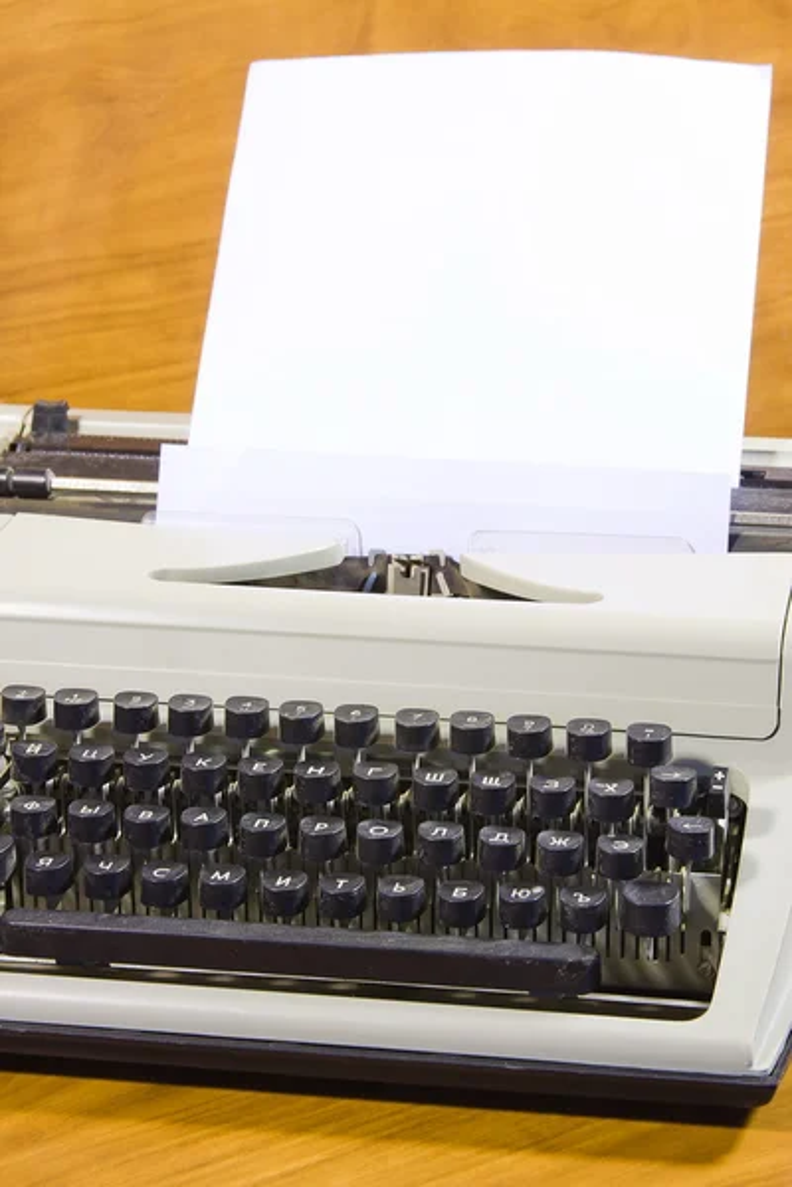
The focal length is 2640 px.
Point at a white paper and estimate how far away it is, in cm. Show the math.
Location: (492, 262)
Opposite edges: (214, 285), (757, 238)
Span in pixels = √((757 − 214)² + (285 − 238)²) = 545 px
Physical span ≈ 21.0 cm
Distance = focal length × physical span / span in pixels = 2640 × 21.0 / 545 = 101.7 cm
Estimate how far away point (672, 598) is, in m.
0.860
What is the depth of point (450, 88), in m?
1.042
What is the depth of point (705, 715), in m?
0.842
